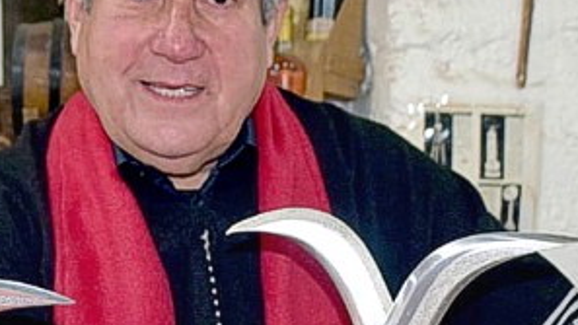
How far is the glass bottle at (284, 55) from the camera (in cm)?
191.7
